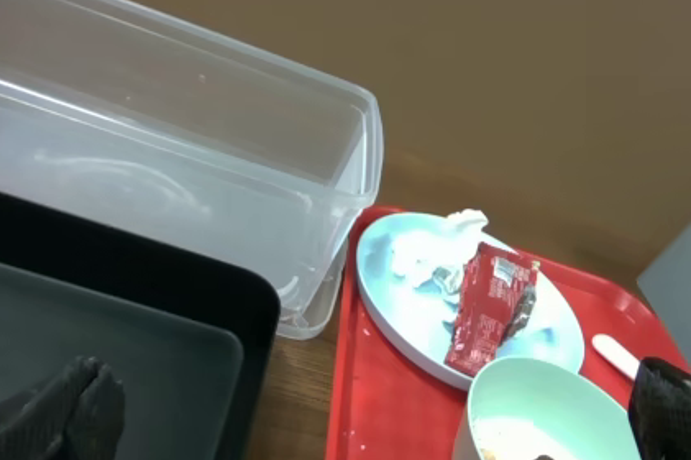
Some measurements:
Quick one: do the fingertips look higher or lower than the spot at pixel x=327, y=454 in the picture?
higher
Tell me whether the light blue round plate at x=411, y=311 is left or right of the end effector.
right
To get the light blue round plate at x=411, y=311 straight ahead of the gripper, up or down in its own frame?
down
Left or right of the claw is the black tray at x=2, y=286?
left
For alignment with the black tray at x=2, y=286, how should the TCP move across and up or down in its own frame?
7.7 inches to the left; 3.6 inches down
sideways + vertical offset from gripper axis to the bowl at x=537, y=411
3.8 inches to the right; 7.2 inches down
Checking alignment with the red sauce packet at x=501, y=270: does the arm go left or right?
right
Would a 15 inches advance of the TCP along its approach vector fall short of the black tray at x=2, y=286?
nope
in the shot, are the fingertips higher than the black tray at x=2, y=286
nope
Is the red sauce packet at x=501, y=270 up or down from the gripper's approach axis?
down
